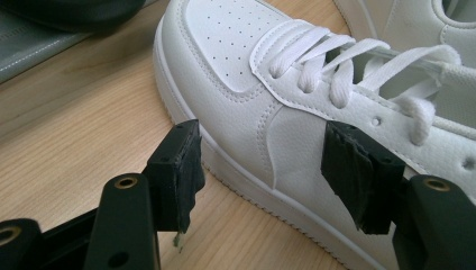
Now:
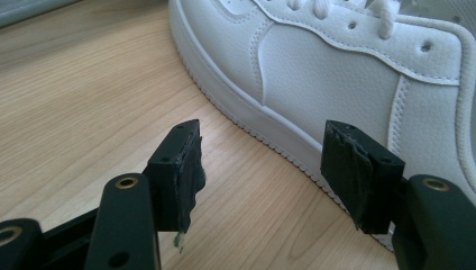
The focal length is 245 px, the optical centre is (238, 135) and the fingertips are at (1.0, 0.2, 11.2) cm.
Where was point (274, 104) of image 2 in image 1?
[286, 189]
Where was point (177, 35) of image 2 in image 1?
[167, 100]
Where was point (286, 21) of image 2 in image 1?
[298, 106]
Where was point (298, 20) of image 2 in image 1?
[311, 106]
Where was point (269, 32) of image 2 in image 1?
[278, 115]
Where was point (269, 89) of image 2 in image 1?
[281, 176]
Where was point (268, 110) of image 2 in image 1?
[280, 194]
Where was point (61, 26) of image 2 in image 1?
[27, 96]
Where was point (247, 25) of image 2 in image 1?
[251, 105]
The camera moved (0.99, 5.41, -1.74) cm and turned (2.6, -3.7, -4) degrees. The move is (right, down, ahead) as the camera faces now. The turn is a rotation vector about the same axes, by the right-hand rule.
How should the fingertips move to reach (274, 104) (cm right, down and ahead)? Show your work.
In image 1: (286, 189)
Lens distortion: small
With the camera's turn undone = (286, 189) rotated by (-2.6, 3.7, 4) degrees = (299, 206)
Parallax in y = 206 - 104 = 102 px
Pixels from centre = 206 - 135 = 71 px
Depth = (focal length × move down - pixels from centre × move ahead) / parallax = (245 × 5.41 - 71 × (-1.74)) / 102 = (1325.45 - (-123.54)) / 102 = 1448.99 / 102 = 14.2 cm
Right of the camera = (x - centre x) × depth / focal length = (274 - 238) × 14.2 / 245 = 2.1 cm
Down from the camera = (y - centre y) × depth / focal length = (104 - 135) × 14.2 / 245 = -1.8 cm
From the fingertips = (right, down, depth) - fingertips = (2.1, -1.8, 14.2) - (1.0, 0.2, 11.2) = (1.1, -2.0, 3.0) cm
Between the fingers? no
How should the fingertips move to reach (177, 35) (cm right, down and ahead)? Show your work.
In image 1: (167, 100)
Lens distortion: small
With the camera's turn undone = (167, 100) rotated by (-2.6, 3.7, 4) degrees = (186, 108)
Parallax in y = 108 - 35 = 73 px
Pixels from centre = 108 - 135 = -27 px
Depth = (focal length × move down - pixels from centre × move ahead) / parallax = (245 × 5.41 - (-27) × (-1.74)) / 73 = (1325.45 - 46.98) / 73 = 1278.47 / 73 = 17.5 cm
Right of the camera = (x - centre x) × depth / focal length = (177 - 238) × 17.5 / 245 = -4.4 cm
Down from the camera = (y - centre y) × depth / focal length = (35 - 135) × 17.5 / 245 = -7.1 cm
From the fingertips = (right, down, depth) - fingertips = (-4.4, -7.1, 17.5) - (1.0, 0.2, 11.2) = (-5.4, -7.3, 6.3) cm
Between the fingers? no
